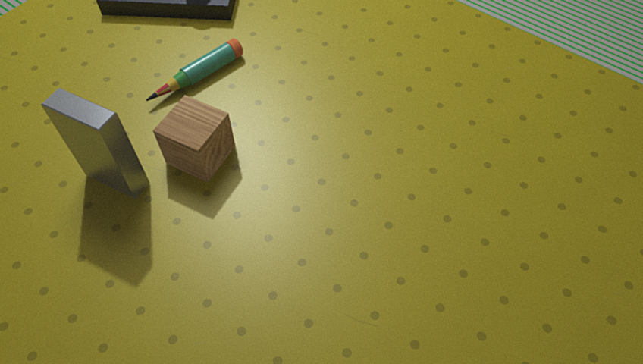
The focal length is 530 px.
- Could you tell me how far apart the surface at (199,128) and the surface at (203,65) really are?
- 88 millimeters.
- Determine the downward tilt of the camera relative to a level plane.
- 56 deg.
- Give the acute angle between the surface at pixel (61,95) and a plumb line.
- 90 deg.
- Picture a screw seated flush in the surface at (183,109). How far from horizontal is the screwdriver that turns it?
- 90 deg.
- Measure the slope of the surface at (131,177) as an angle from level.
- 90 deg.
